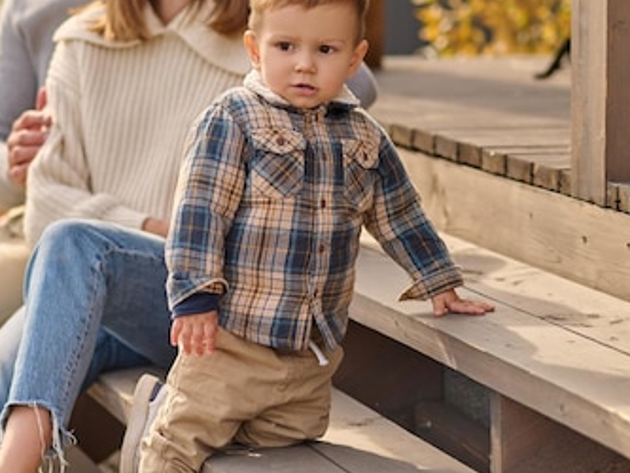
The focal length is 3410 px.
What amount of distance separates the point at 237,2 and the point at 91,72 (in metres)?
0.30

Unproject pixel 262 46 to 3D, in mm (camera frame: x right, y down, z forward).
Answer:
(-71, -255, 4576)

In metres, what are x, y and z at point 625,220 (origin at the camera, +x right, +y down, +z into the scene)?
(0.46, -0.02, 5.09)

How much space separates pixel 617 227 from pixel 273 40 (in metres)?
0.80

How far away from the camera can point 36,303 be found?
5.07 metres

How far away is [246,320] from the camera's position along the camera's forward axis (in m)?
4.61

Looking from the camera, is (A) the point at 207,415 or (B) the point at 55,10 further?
(B) the point at 55,10

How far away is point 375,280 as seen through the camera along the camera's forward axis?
5537 mm

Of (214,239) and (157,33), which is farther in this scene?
(157,33)

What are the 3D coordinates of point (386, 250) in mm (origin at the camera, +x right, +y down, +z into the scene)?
(102, 20, 4871)

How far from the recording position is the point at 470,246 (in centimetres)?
602

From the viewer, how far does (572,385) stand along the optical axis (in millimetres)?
4244

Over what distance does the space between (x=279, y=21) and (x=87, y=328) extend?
2.55 feet

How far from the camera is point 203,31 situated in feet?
18.5

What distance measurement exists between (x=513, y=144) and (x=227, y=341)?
5.24 ft

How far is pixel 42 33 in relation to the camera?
6589 mm

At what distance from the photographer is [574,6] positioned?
534cm

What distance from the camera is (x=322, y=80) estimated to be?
14.9ft

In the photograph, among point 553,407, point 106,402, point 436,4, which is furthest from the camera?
point 436,4

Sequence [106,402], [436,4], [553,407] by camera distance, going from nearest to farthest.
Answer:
[553,407]
[106,402]
[436,4]

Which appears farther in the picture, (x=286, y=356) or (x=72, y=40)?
(x=72, y=40)

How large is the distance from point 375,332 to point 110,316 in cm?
55

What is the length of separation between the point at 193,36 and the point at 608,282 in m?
0.86
